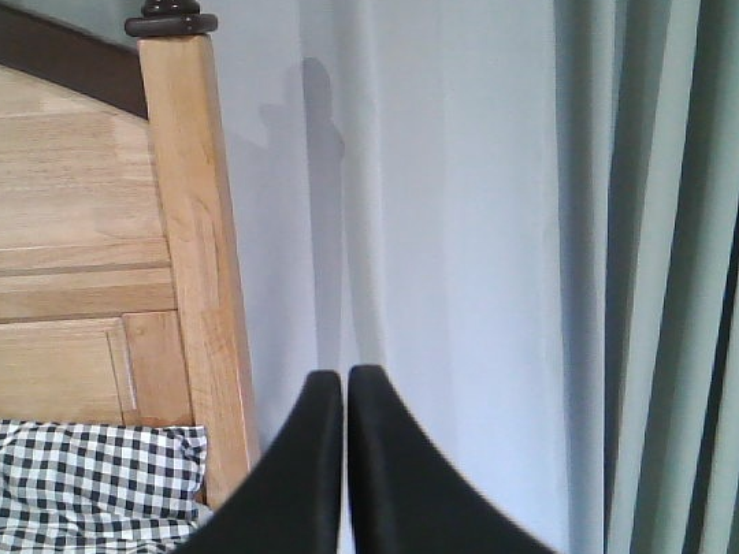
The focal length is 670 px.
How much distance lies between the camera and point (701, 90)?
910 millimetres

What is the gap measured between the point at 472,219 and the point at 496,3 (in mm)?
253

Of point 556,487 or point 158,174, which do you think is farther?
point 556,487

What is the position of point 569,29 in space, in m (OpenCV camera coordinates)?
(0.247, -0.306, 0.842)

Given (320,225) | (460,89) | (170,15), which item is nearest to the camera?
(170,15)

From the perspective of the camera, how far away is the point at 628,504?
1.09m

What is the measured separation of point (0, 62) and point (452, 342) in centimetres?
60.8

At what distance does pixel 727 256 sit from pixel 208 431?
717 mm

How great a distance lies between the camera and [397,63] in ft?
2.54

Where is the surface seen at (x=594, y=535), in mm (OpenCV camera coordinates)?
(348, 400, 1100)

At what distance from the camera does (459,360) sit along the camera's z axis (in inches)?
35.18

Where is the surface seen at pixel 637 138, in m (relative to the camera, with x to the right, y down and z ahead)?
(0.352, -0.183, 0.910)

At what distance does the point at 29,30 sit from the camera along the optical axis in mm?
665

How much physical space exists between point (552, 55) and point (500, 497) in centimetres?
56.8

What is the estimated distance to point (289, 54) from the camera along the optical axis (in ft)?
2.64

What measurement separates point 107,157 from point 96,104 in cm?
5.6

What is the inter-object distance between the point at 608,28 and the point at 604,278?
1.064 ft

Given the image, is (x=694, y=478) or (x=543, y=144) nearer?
(x=543, y=144)

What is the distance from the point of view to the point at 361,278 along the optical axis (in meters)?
0.83

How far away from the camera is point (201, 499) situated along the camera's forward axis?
0.83 meters

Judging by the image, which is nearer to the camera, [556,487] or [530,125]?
[530,125]

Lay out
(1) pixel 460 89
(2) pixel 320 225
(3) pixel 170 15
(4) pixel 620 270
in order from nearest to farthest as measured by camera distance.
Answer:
(3) pixel 170 15 < (1) pixel 460 89 < (2) pixel 320 225 < (4) pixel 620 270

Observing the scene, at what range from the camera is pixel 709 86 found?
90.3 cm
